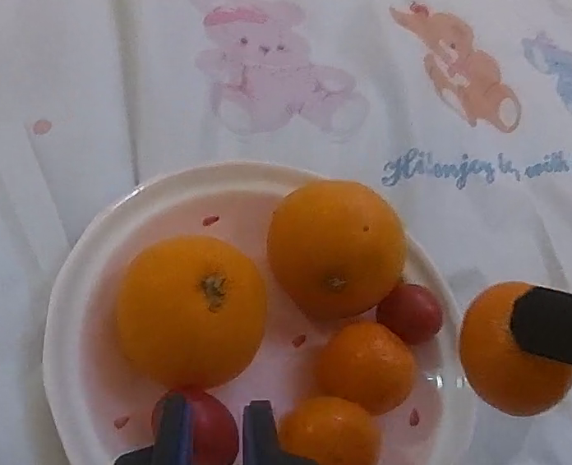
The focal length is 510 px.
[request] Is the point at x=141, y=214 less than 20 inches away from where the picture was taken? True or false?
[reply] True.
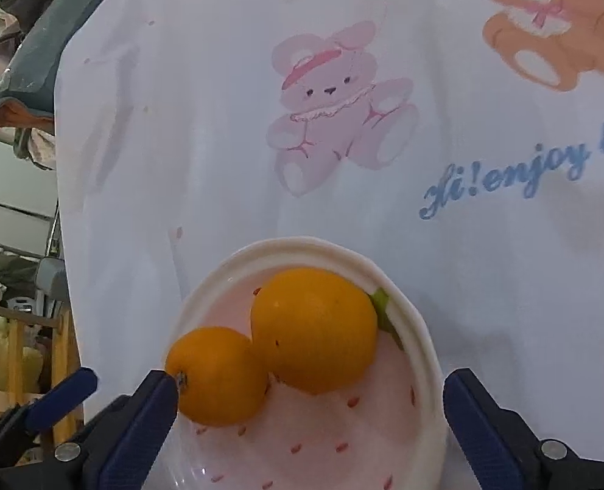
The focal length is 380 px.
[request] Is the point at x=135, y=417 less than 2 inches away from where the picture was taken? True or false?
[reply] False.
